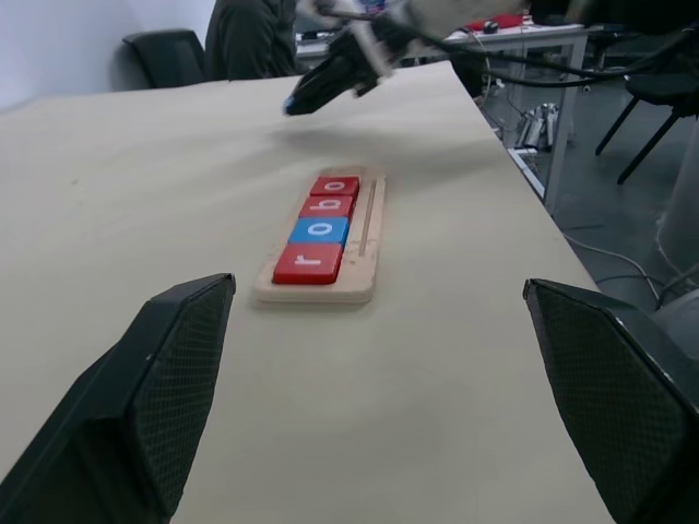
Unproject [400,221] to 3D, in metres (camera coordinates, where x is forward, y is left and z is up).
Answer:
(0.265, -0.032, 0.027)

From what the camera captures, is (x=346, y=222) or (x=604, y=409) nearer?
(x=604, y=409)

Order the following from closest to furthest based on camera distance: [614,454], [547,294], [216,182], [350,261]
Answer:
1. [614,454]
2. [547,294]
3. [350,261]
4. [216,182]

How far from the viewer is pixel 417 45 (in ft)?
1.161

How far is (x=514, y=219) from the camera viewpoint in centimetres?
25.1

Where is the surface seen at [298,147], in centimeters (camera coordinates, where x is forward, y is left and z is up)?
(38.9, 4.5, 10.6)

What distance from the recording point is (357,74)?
368 mm

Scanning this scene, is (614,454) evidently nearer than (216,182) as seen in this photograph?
Yes

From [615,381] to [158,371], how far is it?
71mm

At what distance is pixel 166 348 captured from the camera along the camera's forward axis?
0.216ft

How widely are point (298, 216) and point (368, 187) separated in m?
0.051

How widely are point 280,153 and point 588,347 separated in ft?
1.115

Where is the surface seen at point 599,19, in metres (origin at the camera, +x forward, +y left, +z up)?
(0.289, -0.171, 0.168)

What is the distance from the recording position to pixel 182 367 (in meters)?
0.071

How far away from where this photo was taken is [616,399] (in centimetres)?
6.8

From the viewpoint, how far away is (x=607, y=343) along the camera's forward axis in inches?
2.78

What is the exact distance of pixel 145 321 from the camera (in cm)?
7.1

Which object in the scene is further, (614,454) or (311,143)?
(311,143)

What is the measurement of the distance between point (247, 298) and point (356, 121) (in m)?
0.287

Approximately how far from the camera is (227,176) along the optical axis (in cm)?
34.7

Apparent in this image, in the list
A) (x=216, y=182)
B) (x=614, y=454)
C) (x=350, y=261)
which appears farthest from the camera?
(x=216, y=182)

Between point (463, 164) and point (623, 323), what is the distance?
0.278m

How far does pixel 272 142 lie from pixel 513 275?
0.281 meters
